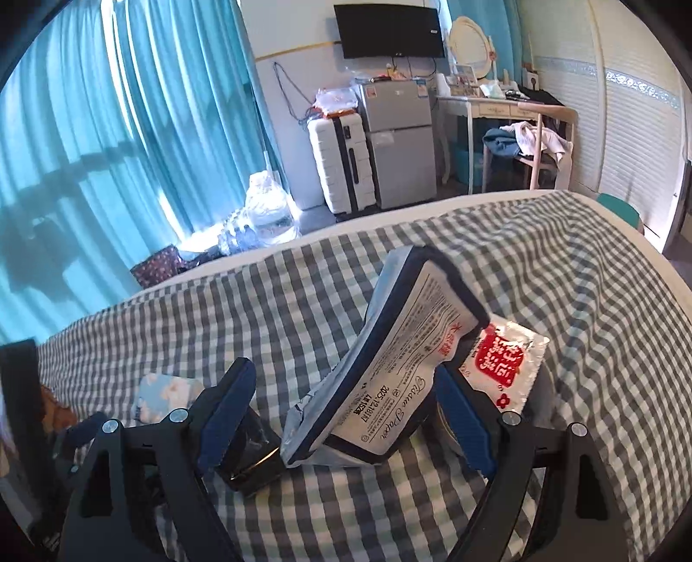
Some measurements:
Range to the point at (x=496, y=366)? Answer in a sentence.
The point at (x=496, y=366) sits 14.2 centimeters from the camera.
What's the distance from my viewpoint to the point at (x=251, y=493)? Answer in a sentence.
The distance from the camera to the point at (x=251, y=493) is 12.5 centimeters.
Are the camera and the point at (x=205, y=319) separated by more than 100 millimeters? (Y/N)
Y
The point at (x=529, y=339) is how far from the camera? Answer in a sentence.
The z-distance from the camera to the point at (x=529, y=339) is 14.5 centimeters.
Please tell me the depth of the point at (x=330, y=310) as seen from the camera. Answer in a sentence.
The point at (x=330, y=310) appears at a camera distance of 22.1 centimeters.
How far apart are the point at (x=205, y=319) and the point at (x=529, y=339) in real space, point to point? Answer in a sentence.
The vector from the point at (x=205, y=319) to the point at (x=529, y=339) has a length of 28.9 centimeters.
